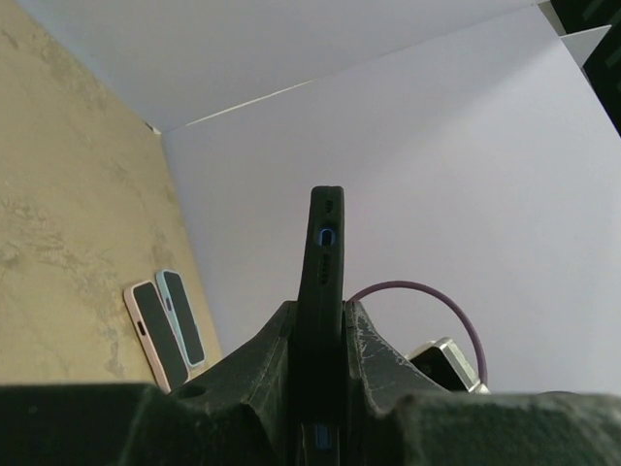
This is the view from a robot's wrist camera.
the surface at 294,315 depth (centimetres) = 11.9
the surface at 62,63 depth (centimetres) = 59.7
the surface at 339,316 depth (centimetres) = 11.2
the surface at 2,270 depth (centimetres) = 36.2
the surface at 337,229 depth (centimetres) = 13.2
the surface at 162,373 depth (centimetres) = 53.1
